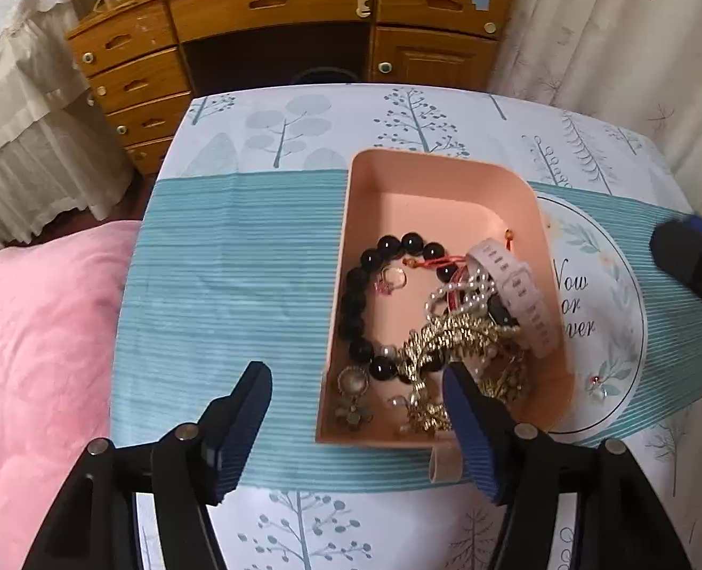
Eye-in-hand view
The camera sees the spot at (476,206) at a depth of 10 inches.
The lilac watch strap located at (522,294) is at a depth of 6 inches.
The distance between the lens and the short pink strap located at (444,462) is 6 inches.
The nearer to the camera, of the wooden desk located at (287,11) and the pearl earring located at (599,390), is the pearl earring.
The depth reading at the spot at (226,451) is 3 inches.
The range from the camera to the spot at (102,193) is 38 inches.
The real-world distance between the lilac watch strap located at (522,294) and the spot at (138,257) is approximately 11 inches.
